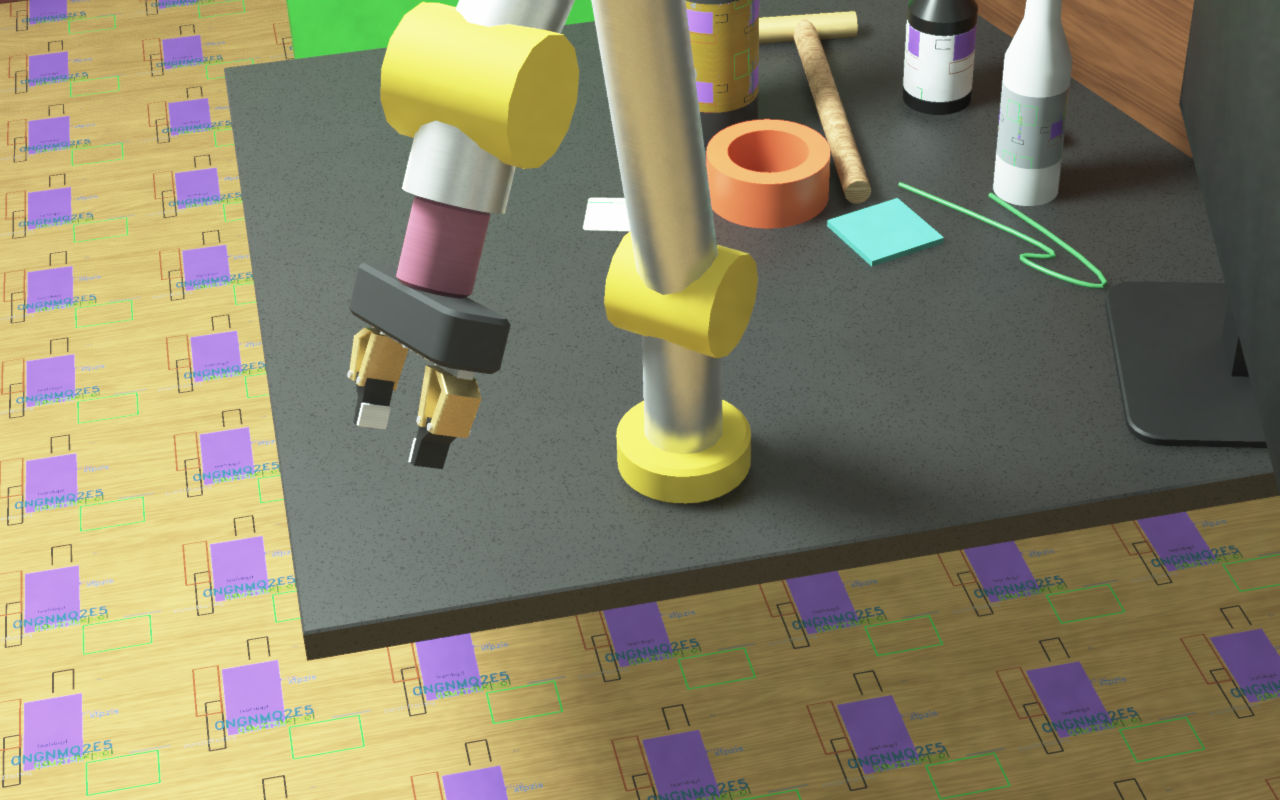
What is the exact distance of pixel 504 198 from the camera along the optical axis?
1.27m

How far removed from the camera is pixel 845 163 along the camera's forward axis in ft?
6.65

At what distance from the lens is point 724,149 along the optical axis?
2.00 meters

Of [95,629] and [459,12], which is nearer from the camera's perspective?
[459,12]

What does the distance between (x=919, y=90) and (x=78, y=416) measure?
4.549 ft

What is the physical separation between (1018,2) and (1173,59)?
238mm

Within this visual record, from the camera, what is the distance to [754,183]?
195.8 cm

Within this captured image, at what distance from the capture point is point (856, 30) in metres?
2.25

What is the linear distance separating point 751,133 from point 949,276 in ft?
0.81

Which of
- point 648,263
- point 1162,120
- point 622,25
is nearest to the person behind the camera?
point 622,25

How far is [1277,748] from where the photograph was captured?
2436 millimetres

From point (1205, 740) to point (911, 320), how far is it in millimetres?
844

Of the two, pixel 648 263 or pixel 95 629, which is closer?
pixel 648 263

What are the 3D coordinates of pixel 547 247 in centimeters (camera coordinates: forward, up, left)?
(196.9, 13.9, 8.4)

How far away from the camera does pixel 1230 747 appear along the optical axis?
2439 millimetres

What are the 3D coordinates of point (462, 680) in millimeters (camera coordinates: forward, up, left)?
(2553, -332, 210)

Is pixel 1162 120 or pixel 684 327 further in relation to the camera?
pixel 1162 120

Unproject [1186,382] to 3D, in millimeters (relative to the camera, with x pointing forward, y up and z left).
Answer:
(1770, 14, -448)

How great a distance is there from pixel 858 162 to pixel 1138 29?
0.31m

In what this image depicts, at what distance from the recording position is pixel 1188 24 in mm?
2006

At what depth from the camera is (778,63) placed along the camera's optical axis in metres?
2.23

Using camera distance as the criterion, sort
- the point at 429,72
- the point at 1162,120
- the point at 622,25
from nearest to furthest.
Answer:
the point at 429,72, the point at 622,25, the point at 1162,120

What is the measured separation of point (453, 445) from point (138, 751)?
3.022 ft
